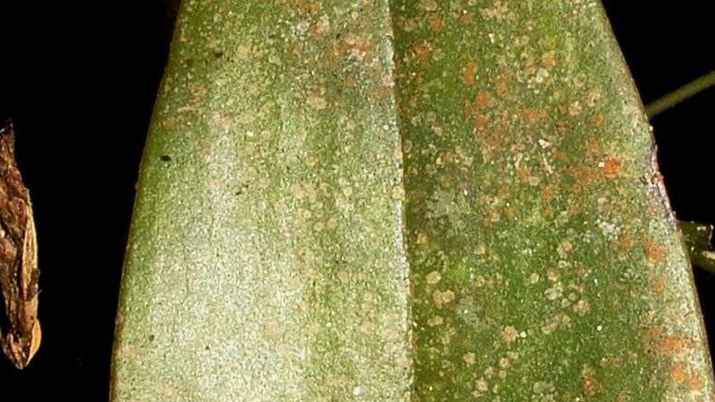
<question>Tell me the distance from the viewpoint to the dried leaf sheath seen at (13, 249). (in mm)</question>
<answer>119mm</answer>
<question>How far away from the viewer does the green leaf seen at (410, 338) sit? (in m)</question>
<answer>0.117m</answer>
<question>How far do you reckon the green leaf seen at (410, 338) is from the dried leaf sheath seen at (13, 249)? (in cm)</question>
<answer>3.2cm</answer>
